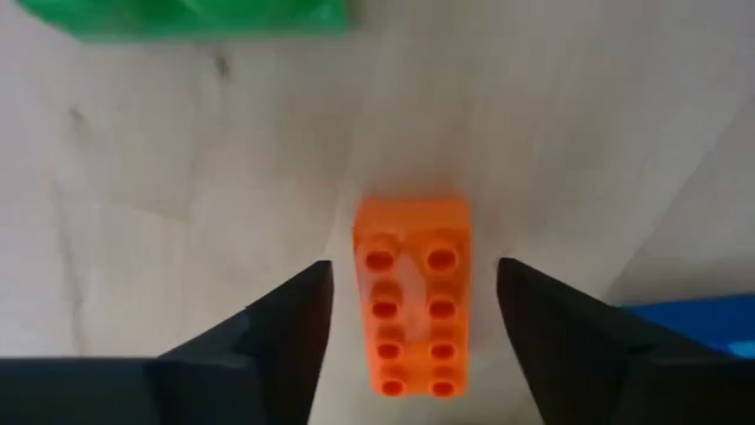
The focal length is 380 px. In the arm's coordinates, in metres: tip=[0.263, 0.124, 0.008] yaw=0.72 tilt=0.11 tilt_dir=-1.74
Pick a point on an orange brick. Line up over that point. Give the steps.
Orange brick: at (412, 309)
Going straight down, the gripper lands at: (416, 283)
Error right in the image ≈ -0.001 m
Error up in the image ≈ -0.006 m
Image right, in the arm's axes = (cos(yaw), sin(yaw)) = (cos(0.72), sin(0.72)) = (0.752, 0.659)
Image up, in the arm's axes = (-sin(yaw), cos(yaw)) = (-0.659, 0.752)
Move = error right × image right + error up × image up = -0.001 × (0.752, 0.659) + (-0.006) × (-0.659, 0.752) = (0.003, -0.005) m
New position = tip + move = (0.263, 0.124) + (0.003, -0.005) = (0.266, 0.119) m
Distance to move = √(0.003² + (-0.005)²) = 0.006 m
Lined up already (within 0.02 m)? 0.006 < 0.02, so yes
